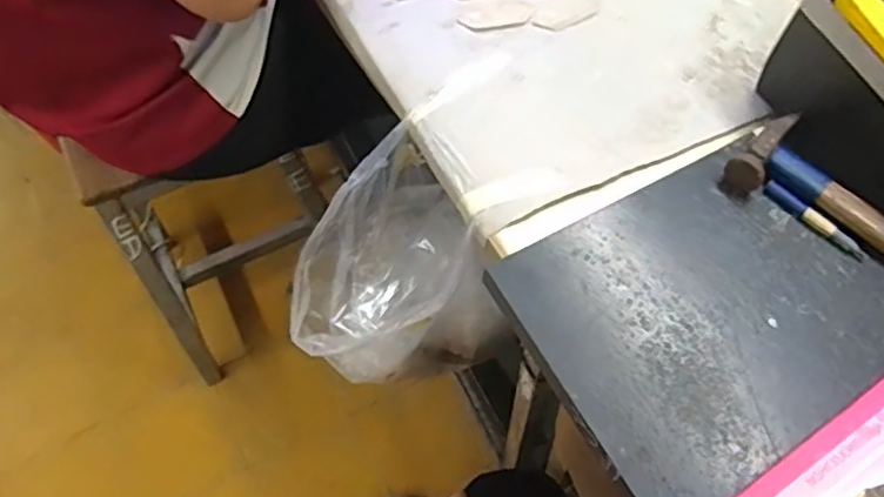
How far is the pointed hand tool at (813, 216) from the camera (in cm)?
52.0
